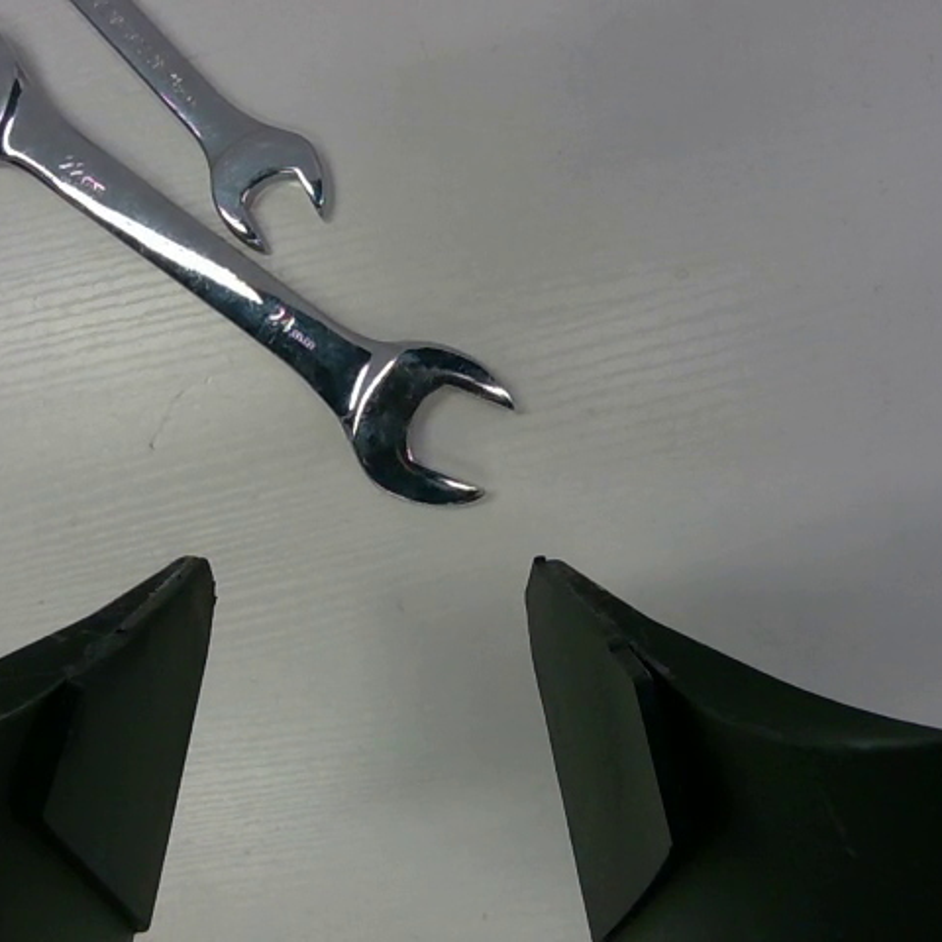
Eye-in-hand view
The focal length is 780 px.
If the robot shifts sideways to the camera's right, does it go away from or toward the smaller wrench at (207, 118)?
Answer: away from
If objects in the photo were listed from top to bottom, which of the large silver wrench at (187, 265) or the smaller wrench at (207, 118) would come later?
Answer: the large silver wrench
To blur out the smaller wrench at (207, 118) for privacy, which half of the image can stay sharp, right or left?
Answer: right
